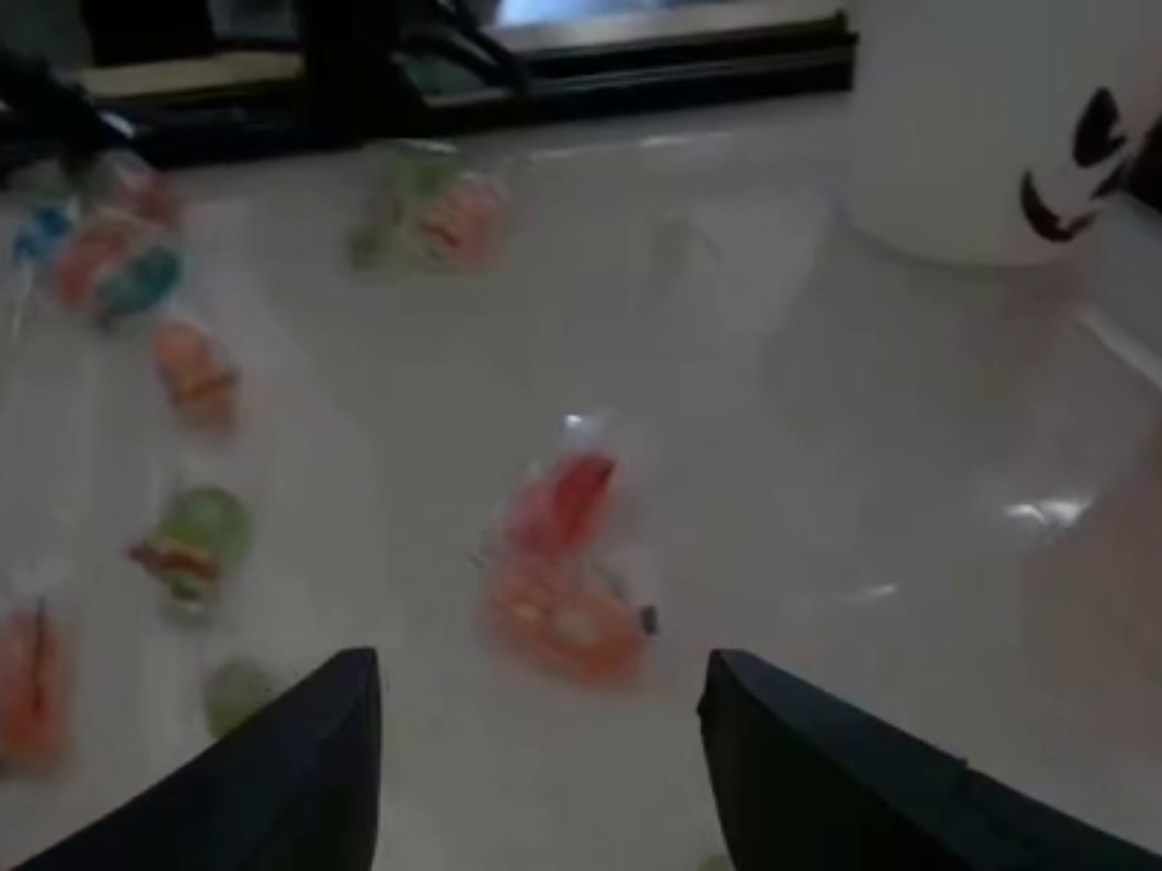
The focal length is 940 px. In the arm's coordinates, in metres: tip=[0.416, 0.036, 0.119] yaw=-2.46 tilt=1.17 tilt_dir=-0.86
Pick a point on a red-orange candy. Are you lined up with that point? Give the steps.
Red-orange candy: at (560, 578)
Going straight down, the gripper lands: below the image
Error right in the image ≈ 0.010 m
Error up in the image ≈ 0.119 m
Image right, in the arm's axes = (cos(yaw), sin(yaw)) = (cos(-2.46), sin(-2.46)) = (-0.777, -0.630)
Image up, in the arm's axes = (-sin(yaw), cos(yaw)) = (0.630, -0.777)
Move = error right · image right + error up · image up = 0.010 · (-0.777, -0.630) + 0.119 · (0.630, -0.777) = (0.067, -0.099) m
Target = tip + move = (0.416, 0.036) + (0.067, -0.099) = (0.483, -0.063) m
Distance to move = √(0.067² + (-0.099)²) = 0.120 m
Lined up (within 0.02 m)? 0.120 ≥ 0.02, so no
